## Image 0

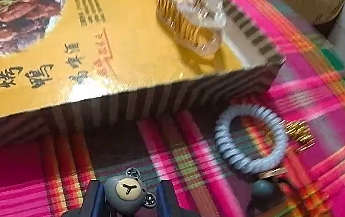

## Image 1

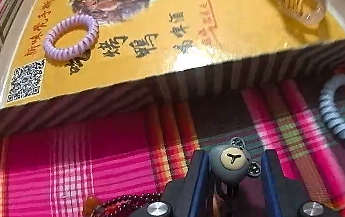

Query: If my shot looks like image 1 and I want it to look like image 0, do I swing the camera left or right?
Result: Right.
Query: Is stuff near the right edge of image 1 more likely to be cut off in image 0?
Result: No.
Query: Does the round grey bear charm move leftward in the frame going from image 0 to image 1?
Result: No.
